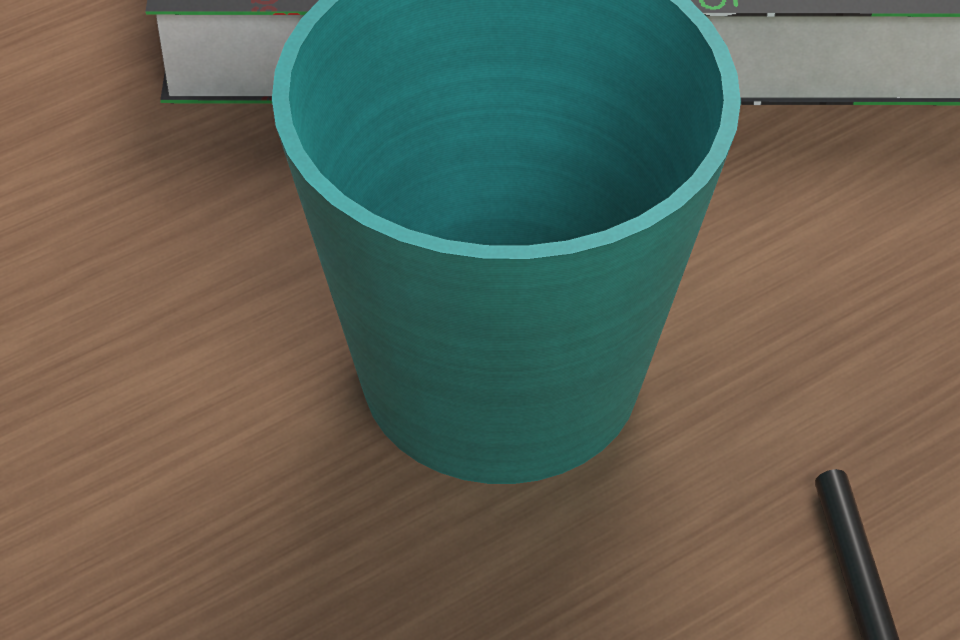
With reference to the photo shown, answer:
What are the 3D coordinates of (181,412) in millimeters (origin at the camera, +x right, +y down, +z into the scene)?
(-62, 19, 402)

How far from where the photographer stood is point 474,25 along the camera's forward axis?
38.3 centimetres

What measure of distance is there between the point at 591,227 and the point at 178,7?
0.111m

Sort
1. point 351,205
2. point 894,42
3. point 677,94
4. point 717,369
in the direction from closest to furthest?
point 351,205 → point 677,94 → point 717,369 → point 894,42

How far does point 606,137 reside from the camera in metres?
0.392

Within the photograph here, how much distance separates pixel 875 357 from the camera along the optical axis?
41.2cm

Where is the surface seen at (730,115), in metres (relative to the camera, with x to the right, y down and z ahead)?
(0.044, -0.036, 0.342)

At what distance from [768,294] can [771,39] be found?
0.212 feet

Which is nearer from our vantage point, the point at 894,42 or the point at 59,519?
the point at 59,519

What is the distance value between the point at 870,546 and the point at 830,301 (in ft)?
0.209

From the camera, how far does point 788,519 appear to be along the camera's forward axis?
385mm

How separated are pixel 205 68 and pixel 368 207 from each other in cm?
8.3

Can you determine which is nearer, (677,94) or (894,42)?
(677,94)

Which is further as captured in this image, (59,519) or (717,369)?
(717,369)

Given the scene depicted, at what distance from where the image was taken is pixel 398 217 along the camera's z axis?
40.3cm

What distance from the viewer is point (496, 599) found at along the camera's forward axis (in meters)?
0.373

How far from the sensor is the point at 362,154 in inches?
15.17

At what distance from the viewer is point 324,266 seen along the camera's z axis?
1.182ft

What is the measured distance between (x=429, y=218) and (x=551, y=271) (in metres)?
0.089

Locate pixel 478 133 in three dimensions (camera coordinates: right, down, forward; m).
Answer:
(0.000, -0.038, 0.400)

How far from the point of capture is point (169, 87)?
18.12 inches

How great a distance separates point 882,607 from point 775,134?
0.439ft

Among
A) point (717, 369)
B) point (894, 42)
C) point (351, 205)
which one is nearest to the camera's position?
point (351, 205)
